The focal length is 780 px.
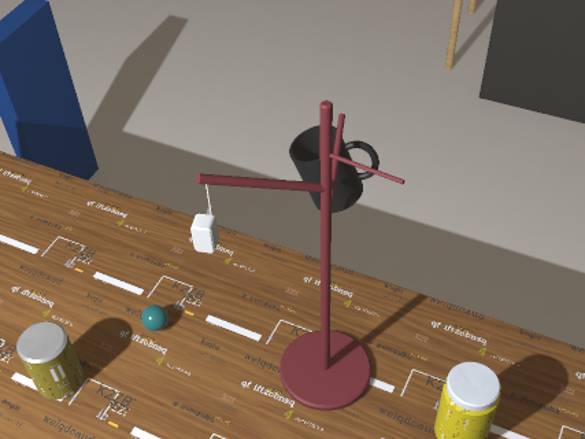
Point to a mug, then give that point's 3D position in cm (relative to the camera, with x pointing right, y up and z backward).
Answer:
[345, 173], at (7.1, 6.1, -104.5)

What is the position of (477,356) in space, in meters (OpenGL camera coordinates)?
(0.285, -0.211, -1.207)

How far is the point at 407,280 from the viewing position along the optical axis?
2251 millimetres

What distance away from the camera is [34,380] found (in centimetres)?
113.8

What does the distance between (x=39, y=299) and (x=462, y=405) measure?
28.54 inches

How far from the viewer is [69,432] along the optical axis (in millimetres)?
1133

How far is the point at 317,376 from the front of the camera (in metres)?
1.173

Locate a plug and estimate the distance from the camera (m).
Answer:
[204,232], 0.860 m

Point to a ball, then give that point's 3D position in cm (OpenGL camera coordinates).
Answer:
[154,317], at (-22.0, -15.6, -122.6)

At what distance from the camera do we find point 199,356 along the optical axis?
1220 mm

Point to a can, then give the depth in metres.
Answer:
[50, 360], 1.096 metres

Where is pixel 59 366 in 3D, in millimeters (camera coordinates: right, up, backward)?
(-341, -216, -1118)

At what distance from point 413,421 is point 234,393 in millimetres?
268

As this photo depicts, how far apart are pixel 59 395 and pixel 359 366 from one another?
45.9 cm

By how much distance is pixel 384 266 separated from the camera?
2.289m

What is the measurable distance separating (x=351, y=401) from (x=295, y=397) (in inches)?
3.28

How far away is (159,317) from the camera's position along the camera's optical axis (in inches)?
48.37

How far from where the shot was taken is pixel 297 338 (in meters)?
1.223
